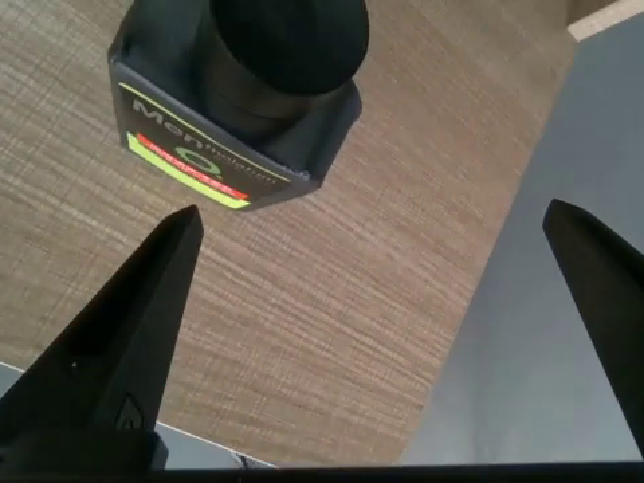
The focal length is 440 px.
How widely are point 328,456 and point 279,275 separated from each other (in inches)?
3.98

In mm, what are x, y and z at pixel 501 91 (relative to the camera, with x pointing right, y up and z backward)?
(111, 93, -263)

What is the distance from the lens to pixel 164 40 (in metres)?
0.10

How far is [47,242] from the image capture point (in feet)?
0.58

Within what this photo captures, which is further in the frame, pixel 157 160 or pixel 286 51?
pixel 157 160

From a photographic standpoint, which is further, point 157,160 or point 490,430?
point 490,430

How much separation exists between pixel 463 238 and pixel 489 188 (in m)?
0.04

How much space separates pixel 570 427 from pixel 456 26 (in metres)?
1.41

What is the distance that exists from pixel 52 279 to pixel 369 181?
0.15 metres

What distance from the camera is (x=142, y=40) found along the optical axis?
9.6 cm

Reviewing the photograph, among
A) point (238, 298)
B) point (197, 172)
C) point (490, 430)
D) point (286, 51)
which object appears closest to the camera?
point (286, 51)

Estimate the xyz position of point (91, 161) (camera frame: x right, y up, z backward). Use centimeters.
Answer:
(-9.7, 3.4, -18.3)

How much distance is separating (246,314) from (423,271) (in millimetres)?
103

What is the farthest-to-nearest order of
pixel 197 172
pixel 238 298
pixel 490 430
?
pixel 490 430 → pixel 238 298 → pixel 197 172

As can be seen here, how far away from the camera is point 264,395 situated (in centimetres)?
21.5

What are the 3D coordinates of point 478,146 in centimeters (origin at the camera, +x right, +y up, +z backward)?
(9.4, 5.8, -25.9)

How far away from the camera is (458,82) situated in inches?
9.86

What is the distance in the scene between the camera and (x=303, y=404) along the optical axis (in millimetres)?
223

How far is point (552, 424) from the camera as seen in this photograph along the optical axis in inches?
49.13

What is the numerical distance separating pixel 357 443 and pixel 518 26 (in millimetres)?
269

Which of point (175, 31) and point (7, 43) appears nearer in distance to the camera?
point (175, 31)

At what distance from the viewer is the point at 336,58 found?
84mm

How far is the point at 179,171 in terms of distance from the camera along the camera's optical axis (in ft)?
0.54
